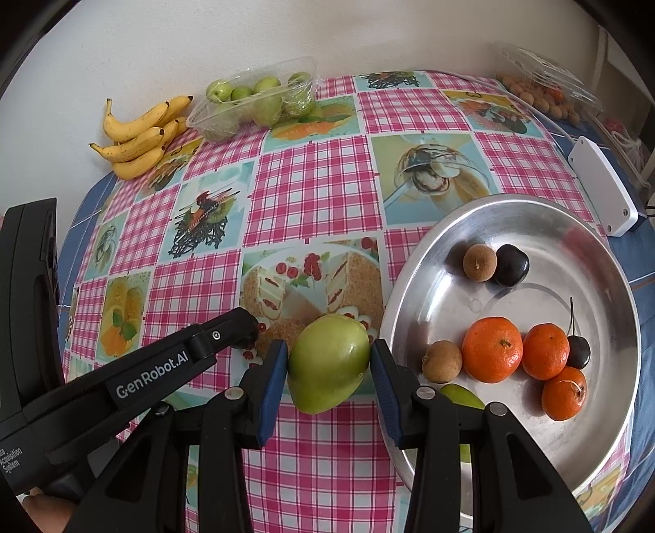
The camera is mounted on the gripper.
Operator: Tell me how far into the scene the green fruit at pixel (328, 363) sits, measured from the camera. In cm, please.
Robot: 10.7cm.
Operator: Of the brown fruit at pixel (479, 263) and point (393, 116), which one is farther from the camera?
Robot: Point (393, 116).
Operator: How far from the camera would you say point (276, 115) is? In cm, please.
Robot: 26.3cm.
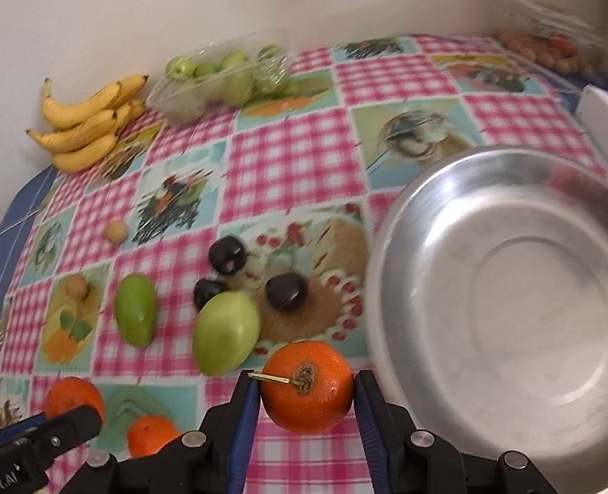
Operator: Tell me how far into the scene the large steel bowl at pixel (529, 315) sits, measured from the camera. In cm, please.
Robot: 16.1cm.
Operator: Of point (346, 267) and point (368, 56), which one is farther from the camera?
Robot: Point (368, 56).
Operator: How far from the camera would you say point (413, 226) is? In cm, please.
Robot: 19.2cm.
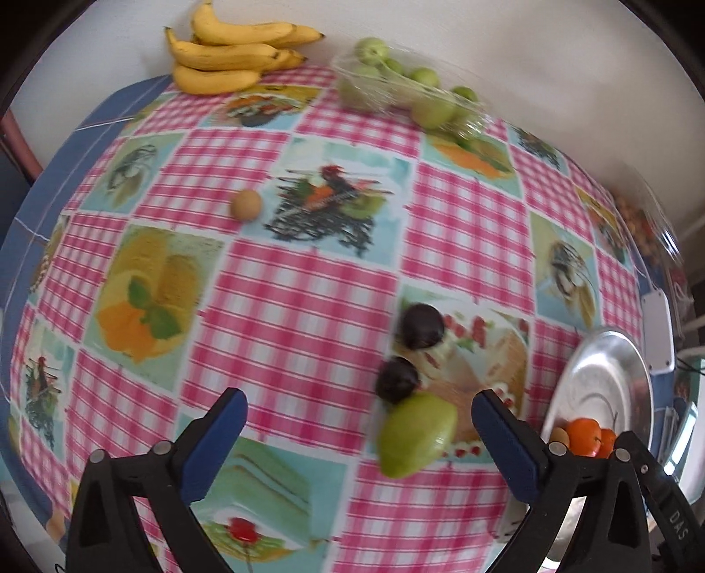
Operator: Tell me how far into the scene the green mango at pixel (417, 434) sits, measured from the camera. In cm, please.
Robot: 12.6cm.
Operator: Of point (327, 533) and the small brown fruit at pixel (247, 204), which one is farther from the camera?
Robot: The small brown fruit at pixel (247, 204).
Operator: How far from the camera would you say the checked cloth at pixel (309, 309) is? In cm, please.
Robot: 17.4cm.
